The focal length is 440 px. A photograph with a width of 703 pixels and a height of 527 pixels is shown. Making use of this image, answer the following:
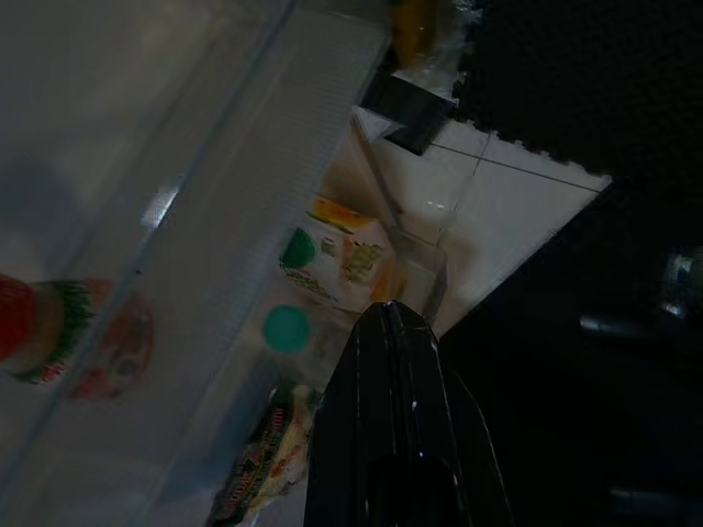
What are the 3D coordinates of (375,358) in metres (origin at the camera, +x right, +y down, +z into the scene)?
(0.004, 0.018, 0.085)

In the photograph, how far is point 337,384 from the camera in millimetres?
85

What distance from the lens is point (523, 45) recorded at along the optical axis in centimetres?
71.3

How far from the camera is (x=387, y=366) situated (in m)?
0.08

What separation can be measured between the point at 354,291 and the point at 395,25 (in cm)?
67.5

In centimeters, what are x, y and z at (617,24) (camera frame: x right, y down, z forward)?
(37.5, -34.8, 61.9)

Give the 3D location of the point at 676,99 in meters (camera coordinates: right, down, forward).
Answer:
(0.465, -0.244, 0.629)

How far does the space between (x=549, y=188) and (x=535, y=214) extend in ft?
0.18

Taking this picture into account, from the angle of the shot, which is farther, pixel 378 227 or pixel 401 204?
pixel 401 204

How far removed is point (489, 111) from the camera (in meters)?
0.81

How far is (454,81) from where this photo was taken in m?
0.82

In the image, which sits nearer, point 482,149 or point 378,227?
point 378,227

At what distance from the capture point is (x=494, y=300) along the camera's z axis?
0.75m

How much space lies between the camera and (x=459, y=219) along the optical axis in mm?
804

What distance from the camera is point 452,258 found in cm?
78.8

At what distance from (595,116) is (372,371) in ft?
2.58

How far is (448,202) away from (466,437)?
2.551 ft

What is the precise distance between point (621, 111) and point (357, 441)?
79.0 cm

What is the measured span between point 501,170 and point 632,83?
9.32 inches

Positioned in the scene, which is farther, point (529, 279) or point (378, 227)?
point (529, 279)

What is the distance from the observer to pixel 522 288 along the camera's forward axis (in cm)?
74.5
